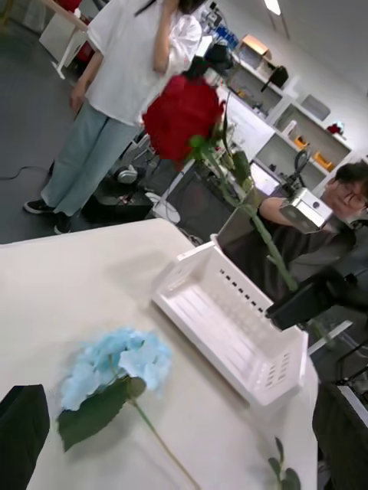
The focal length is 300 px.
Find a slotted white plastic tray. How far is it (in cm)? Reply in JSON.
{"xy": [230, 321], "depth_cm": 82.5}
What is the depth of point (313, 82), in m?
4.547
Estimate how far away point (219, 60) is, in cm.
185.2
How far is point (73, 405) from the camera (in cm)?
37.2
